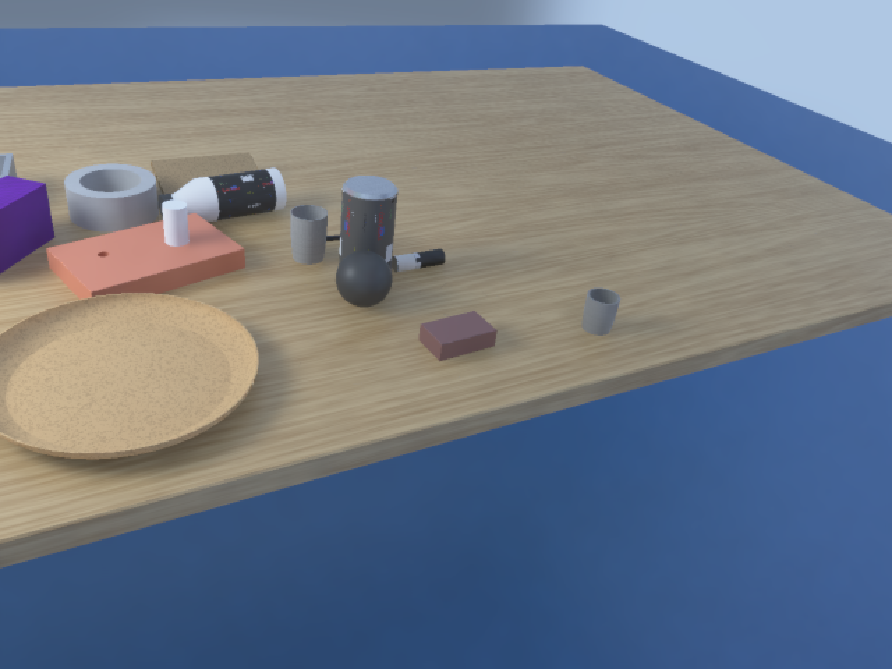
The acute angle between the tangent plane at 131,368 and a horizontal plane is 0 deg.
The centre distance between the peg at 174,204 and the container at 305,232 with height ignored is 16 cm.
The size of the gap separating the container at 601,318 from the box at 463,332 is 12 cm.
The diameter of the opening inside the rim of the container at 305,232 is 4 cm.
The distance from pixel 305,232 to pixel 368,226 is 10 cm.
